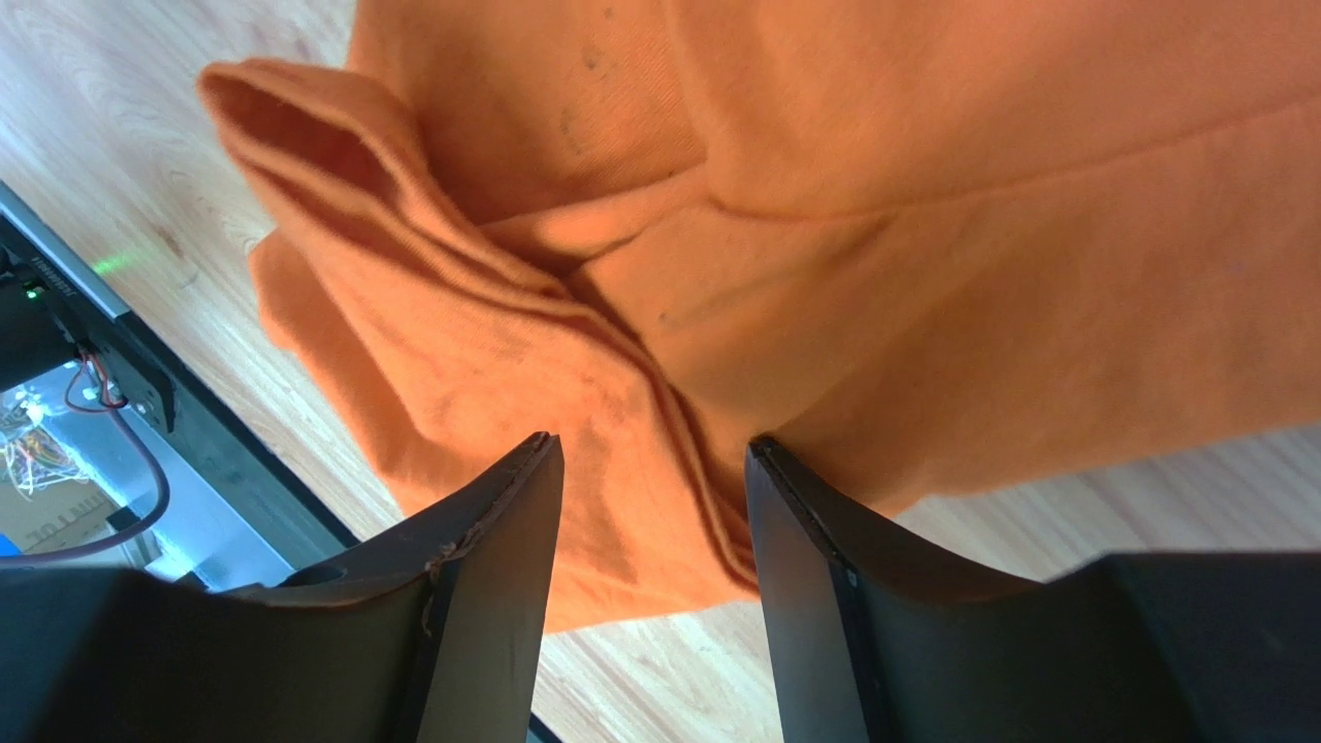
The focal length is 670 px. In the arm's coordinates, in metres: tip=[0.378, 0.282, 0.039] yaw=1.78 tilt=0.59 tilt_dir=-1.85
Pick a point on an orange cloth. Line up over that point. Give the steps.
Orange cloth: pixel (905, 233)
Going straight down, the gripper lands at: (657, 436)
Offset right in the picture ~ 0.042 m
Offset up in the picture ~ 0.054 m
Picture right, in the arm's axes = (cos(yaw), sin(yaw)) = (cos(1.78), sin(1.78)) = (-0.208, 0.978)
Picture up, in the arm's axes = (-sin(yaw), cos(yaw)) = (-0.978, -0.208)
Move = offset right * picture right + offset up * picture up = 0.042 * (-0.208, 0.978) + 0.054 * (-0.978, -0.208) = (-0.062, 0.030) m
Goal = tip + move = (0.378, 0.282) + (-0.062, 0.030) = (0.316, 0.312) m
Distance to move = sqrt((-0.062)**2 + 0.030**2) = 0.069 m
Lined up already (within 0.02 m)? 0.069 >= 0.02, so no
